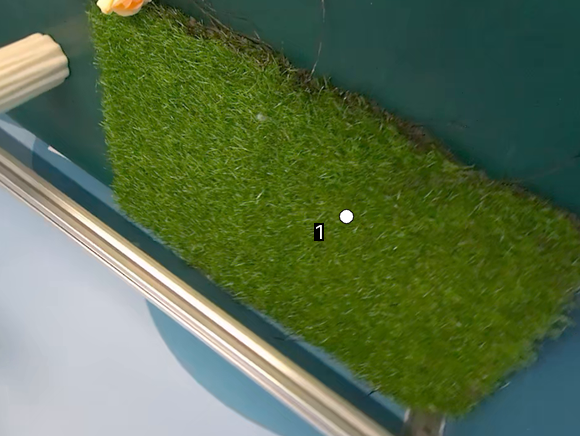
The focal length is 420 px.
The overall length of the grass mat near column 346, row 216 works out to 469 millimetres.
